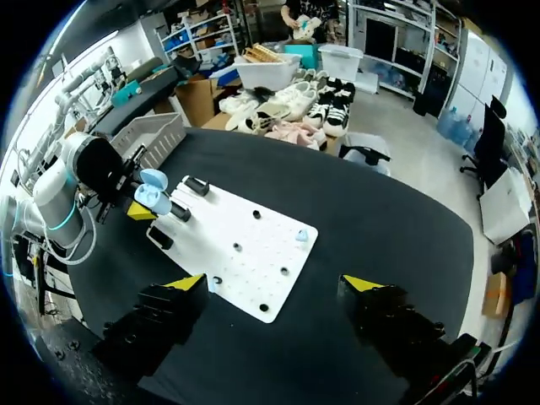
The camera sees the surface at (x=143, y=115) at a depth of 914 mm.
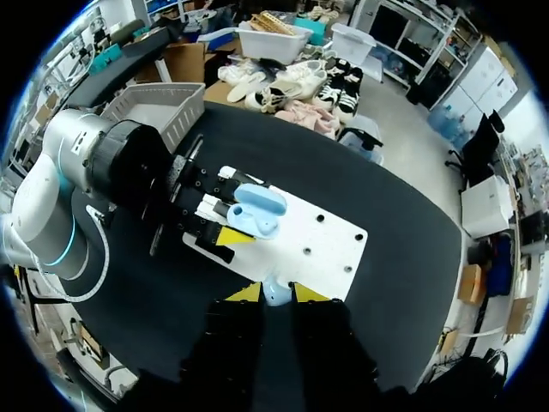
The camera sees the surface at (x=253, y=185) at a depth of 156 mm.
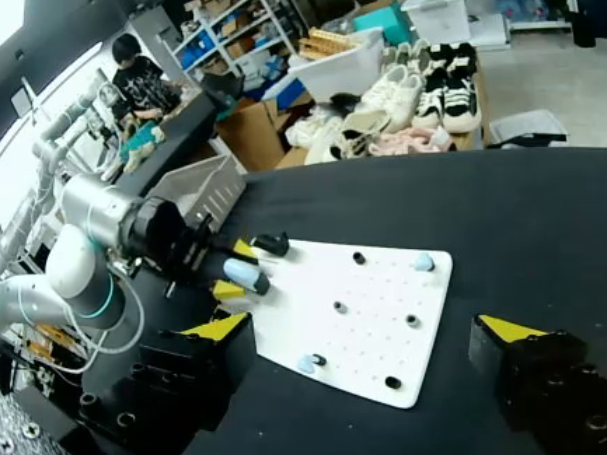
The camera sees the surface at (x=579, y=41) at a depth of 1267 mm.
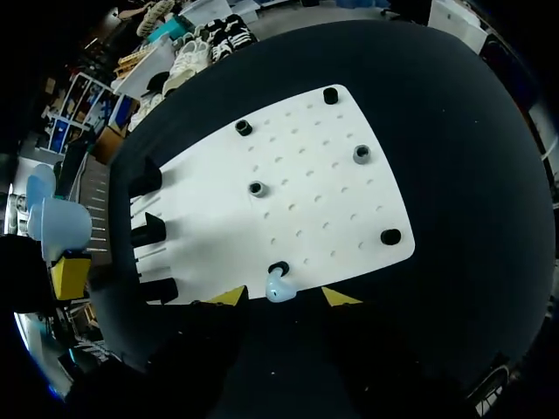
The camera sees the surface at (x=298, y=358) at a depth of 129 mm.
